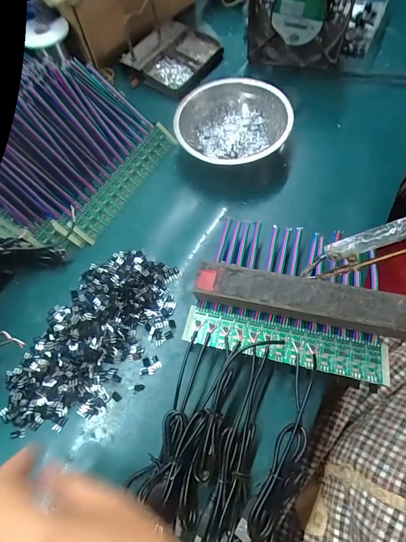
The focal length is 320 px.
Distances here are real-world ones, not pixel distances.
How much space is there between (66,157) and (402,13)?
1.652 feet

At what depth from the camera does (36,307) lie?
0.315 meters

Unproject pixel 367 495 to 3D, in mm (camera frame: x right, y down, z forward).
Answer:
(134, 184, 264)

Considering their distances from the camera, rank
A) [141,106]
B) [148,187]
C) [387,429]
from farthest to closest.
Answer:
[141,106], [148,187], [387,429]

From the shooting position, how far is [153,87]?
42.9 cm

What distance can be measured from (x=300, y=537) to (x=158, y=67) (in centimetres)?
56.5

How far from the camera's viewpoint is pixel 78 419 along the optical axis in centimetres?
26.9

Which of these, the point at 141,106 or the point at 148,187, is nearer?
the point at 148,187

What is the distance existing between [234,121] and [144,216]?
160 mm

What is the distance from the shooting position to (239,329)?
274 millimetres

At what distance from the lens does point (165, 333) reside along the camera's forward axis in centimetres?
29.5

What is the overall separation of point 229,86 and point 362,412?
1.259ft

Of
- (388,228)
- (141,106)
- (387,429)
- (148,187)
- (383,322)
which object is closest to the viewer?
(388,228)

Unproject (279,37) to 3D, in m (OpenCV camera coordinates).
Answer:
(0.095, -0.290, 0.400)

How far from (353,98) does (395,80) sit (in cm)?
5.0

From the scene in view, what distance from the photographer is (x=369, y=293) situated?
260 millimetres

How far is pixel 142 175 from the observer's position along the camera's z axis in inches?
14.55

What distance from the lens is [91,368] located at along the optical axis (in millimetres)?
282

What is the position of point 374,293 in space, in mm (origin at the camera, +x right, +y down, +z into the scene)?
(138, 18, 260)

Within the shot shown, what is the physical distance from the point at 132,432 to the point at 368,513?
0.200 metres

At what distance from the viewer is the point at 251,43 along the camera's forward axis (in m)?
0.429

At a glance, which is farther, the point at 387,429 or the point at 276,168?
the point at 276,168

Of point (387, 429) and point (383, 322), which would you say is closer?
point (383, 322)
